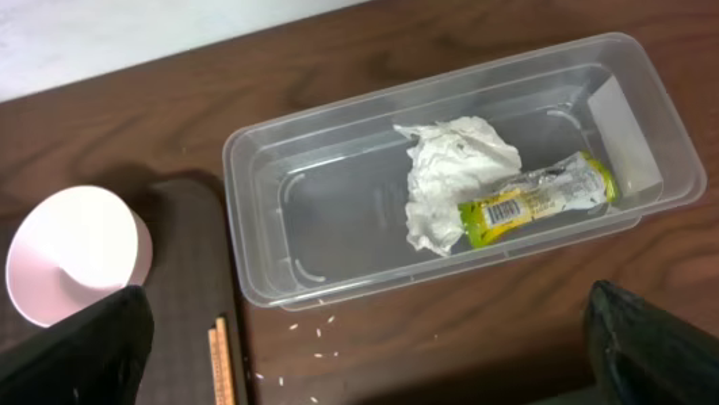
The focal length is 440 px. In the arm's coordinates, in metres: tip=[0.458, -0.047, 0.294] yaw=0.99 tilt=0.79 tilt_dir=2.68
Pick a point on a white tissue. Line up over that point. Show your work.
White tissue: pixel (463, 159)
Spot straight below the gripper: (400, 323)
Offset right in the picture ≈ 0.058 m
Offset up in the picture ≈ 0.132 m
Picture right, in the arm's axes = (cos(yaw), sin(yaw)) = (cos(0.99), sin(0.99)) = (0.549, 0.836)
Picture up, in the arm's axes = (-sin(yaw), cos(yaw)) = (-0.836, 0.549)
Move = offset right · picture right + offset up · picture up = 0.058 · (0.549, 0.836) + 0.132 · (-0.836, 0.549) = (-0.079, 0.121) m
Target = tip + move = (0.458, -0.047) + (-0.079, 0.121) = (0.379, 0.074) m
Distance to move = √((-0.079)² + 0.121²) = 0.145 m
Lined up to begin with (within 0.02 m)? 0.145 ≥ 0.02, so no
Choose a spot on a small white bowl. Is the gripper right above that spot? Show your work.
Small white bowl: pixel (81, 244)
Spot straight below the gripper: (400, 323)
Offset right in the picture ≈ -0.298 m
Offset up in the picture ≈ 0.065 m
Picture right, in the arm's axes = (cos(yaw), sin(yaw)) = (cos(0.99), sin(0.99)) = (0.549, 0.836)
Picture up, in the arm's axes = (-sin(yaw), cos(yaw)) = (-0.836, 0.549)
Move = offset right · picture right + offset up · picture up = -0.298 · (0.549, 0.836) + 0.065 · (-0.836, 0.549) = (-0.218, -0.213) m
Target = tip + move = (0.458, -0.047) + (-0.218, -0.213) = (0.240, -0.260) m
Distance to move = √((-0.218)² + (-0.213)²) = 0.305 m
Lined up (within 0.02 m)? 0.305 ≥ 0.02, so no
